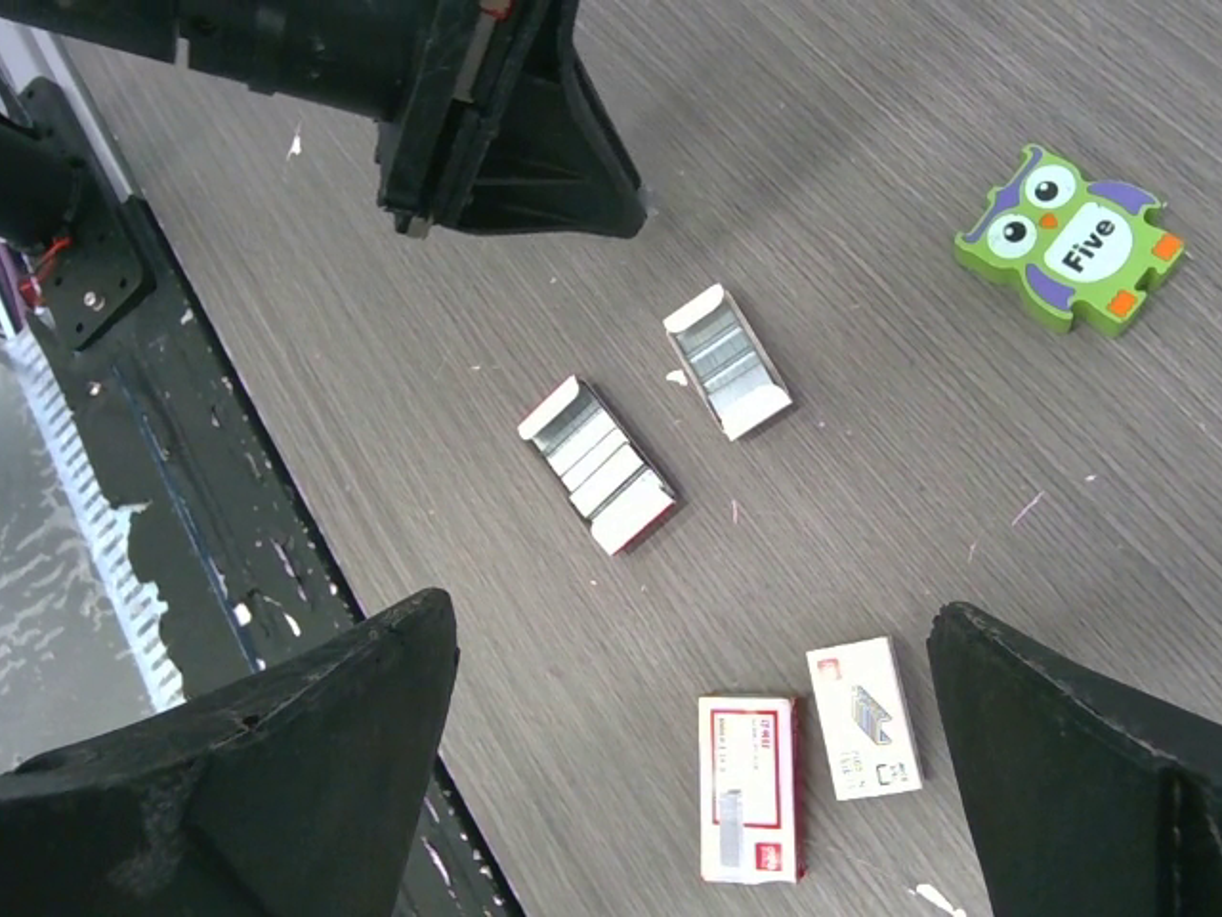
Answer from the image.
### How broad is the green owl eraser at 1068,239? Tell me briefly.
The green owl eraser at 1068,239 has a width of 7cm.

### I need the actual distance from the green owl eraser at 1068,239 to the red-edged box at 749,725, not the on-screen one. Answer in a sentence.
Taking depth into account, the green owl eraser at 1068,239 and the red-edged box at 749,725 are 22cm apart.

